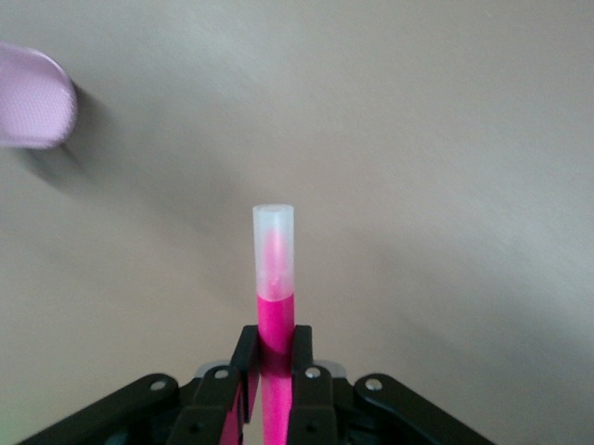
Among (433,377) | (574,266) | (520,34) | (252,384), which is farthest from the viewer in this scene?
(433,377)

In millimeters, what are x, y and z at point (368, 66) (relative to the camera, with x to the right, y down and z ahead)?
(51, -121, 269)

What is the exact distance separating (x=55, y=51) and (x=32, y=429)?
38.9 centimetres

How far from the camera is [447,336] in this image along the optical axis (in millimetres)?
303

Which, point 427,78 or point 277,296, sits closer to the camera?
point 277,296

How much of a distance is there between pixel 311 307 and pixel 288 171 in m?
0.120

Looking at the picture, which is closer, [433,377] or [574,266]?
[574,266]

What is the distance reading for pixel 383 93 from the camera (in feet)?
0.891

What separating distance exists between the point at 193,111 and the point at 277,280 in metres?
0.211

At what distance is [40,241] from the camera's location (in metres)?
0.341

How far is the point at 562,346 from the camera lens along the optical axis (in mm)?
291

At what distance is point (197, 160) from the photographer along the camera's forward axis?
0.996 feet

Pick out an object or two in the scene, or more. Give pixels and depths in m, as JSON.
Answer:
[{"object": "pink marker", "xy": [274, 311], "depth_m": 0.140}]

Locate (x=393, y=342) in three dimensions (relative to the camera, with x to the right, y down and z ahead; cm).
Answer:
(8.2, 10.1, 31.1)

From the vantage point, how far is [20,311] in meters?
0.361

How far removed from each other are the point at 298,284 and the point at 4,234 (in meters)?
0.290

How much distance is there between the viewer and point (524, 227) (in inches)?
10.89

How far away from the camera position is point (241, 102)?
0.946 feet
